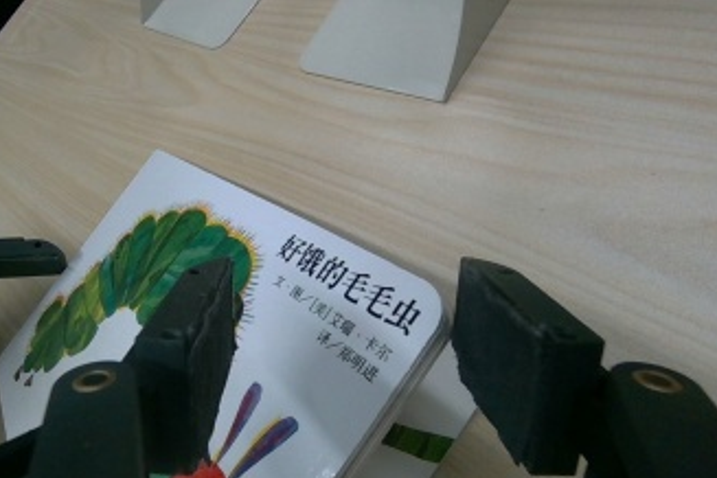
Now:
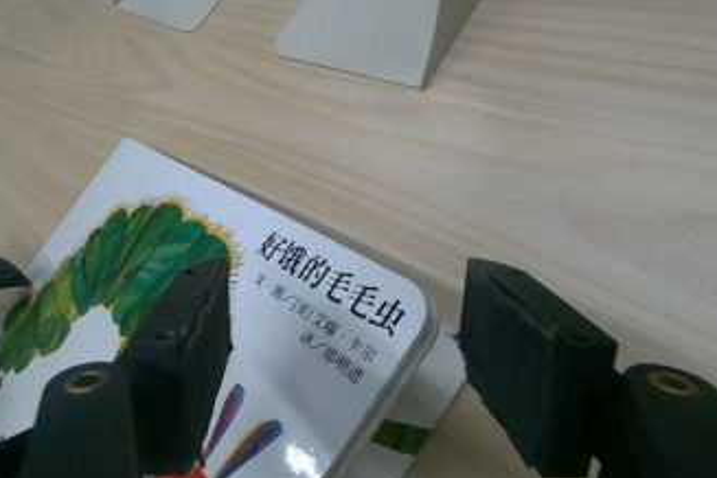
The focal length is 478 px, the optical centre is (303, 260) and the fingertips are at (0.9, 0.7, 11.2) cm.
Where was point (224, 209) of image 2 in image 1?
[247, 214]
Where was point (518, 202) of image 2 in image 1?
[540, 210]
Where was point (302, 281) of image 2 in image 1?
[320, 282]
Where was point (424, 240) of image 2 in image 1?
[448, 246]
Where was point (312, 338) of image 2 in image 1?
[329, 338]
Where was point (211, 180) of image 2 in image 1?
[235, 187]
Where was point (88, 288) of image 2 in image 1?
[116, 291]
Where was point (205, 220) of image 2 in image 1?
[227, 224]
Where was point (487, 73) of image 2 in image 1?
[508, 87]
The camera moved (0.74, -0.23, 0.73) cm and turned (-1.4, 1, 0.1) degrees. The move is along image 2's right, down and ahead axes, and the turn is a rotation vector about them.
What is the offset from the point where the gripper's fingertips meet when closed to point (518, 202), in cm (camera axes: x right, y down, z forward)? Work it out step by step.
Same point in image 1: (540, 210)
Lens distortion: small
Without the rotation = (540, 210) rotated by (1.4, -1, -0.1) degrees = (530, 198)
Shift in x = 530 - 518 = 12 px
Pixels from centre = 530 - 303 = 227 px
Depth = (focal length · move right - pixels from centre · move ahead) / shift = (478 · 0.74 - 227 · 0.73) / 12 = (353.72 - 165.71) / 12 = 188.01 / 12 = 15.7 cm
Right of the camera = (x - centre x) · depth / focal length = (518 - 303) · 15.7 / 478 = 7.1 cm
Down from the camera = (y - centre y) · depth / focal length = (202 - 260) · 15.7 / 478 = -1.9 cm
From the fingertips = (right, down, depth) - fingertips = (7.1, -1.9, 15.7) - (0.9, 0.7, 11.2) = (6.2, -2.6, 4.5) cm
Would closing now pinch that exact spot? no
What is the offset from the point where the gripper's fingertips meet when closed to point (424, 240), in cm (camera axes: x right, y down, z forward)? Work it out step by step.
Same point in image 1: (448, 246)
Lens distortion: small
Without the rotation = (448, 246) rotated by (1.4, -1, -0.1) degrees = (439, 234)
Shift in x = 439 - 424 = 15 px
Pixels from centre = 439 - 303 = 136 px
Depth = (focal length · move right - pixels from centre · move ahead) / shift = (478 · 0.74 - 136 · 0.73) / 15 = (353.72 - 99.28) / 15 = 254.44 / 15 = 17.0 cm
Right of the camera = (x - centre x) · depth / focal length = (424 - 303) · 17.0 / 478 = 4.3 cm
Down from the camera = (y - centre y) · depth / focal length = (240 - 260) · 17.0 / 478 = -0.7 cm
From the fingertips = (right, down, depth) - fingertips = (4.3, -0.7, 17.0) - (0.9, 0.7, 11.2) = (3.4, -1.4, 5.8) cm
Would closing now pinch that exact spot? no
